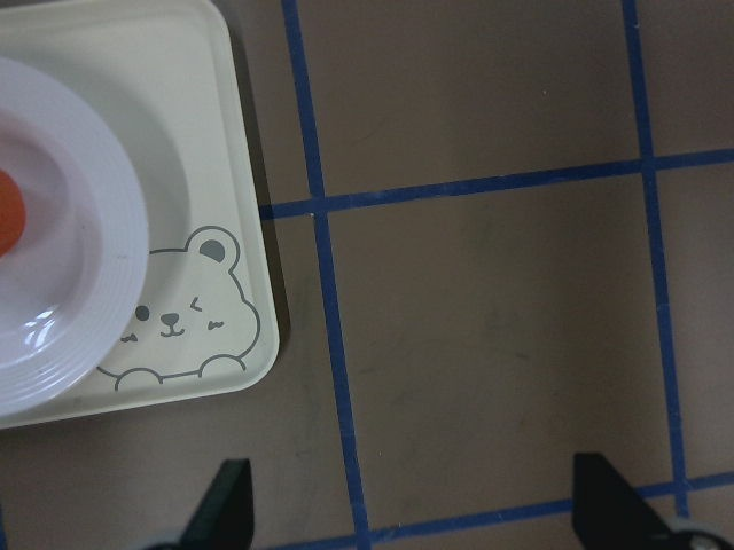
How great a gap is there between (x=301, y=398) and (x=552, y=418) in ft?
0.587

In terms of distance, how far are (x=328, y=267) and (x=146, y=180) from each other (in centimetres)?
13.3

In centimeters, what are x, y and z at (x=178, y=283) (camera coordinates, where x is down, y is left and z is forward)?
(0.6, 12.8, 35.7)

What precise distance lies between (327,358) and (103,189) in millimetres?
185

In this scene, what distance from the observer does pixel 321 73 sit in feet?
1.178

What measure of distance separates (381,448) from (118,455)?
0.178m

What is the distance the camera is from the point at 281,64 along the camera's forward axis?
357 mm

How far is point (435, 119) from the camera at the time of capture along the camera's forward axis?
36.6 centimetres

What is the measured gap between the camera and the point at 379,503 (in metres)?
0.375

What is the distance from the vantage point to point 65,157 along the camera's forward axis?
0.347 metres

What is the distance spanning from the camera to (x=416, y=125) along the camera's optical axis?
365mm

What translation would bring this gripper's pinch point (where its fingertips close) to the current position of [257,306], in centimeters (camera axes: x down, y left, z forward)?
(-3.6, 8.7, 20.1)

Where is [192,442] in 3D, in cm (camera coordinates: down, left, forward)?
(11.4, 12.1, 36.3)

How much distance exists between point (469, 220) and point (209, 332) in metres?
0.194

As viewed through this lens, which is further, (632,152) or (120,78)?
(632,152)

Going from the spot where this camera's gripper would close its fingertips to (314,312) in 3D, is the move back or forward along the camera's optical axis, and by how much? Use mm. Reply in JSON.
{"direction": "forward", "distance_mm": 206}

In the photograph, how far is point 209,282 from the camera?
1.176 feet

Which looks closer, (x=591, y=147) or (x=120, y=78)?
(x=120, y=78)

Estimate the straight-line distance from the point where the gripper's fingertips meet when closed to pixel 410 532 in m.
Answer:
0.251

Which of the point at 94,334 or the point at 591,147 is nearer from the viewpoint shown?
the point at 94,334

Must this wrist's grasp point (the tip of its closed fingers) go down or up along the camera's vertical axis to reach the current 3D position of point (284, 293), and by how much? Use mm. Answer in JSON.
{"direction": "up", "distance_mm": 45}

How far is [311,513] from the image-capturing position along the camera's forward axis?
1.219 ft

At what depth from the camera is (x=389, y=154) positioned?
365 mm

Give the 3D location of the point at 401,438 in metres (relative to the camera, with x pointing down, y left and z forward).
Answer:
(0.114, -0.023, 0.374)

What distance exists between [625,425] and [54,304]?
0.404m
